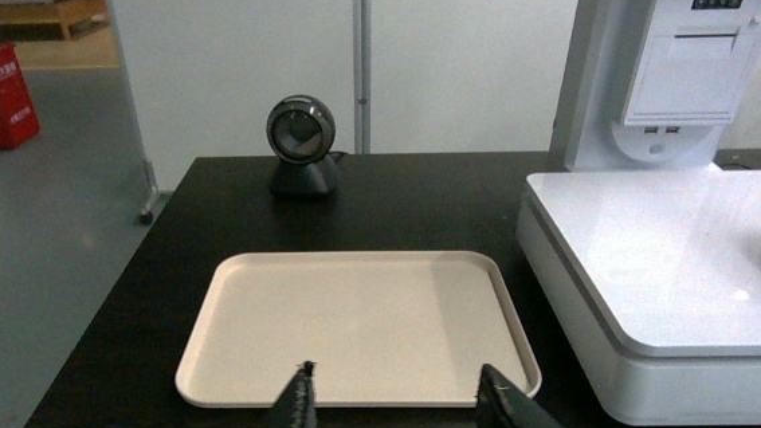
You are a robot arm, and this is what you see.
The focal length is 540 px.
Side to side, the width of the round barcode scanner is about 8 centimeters.
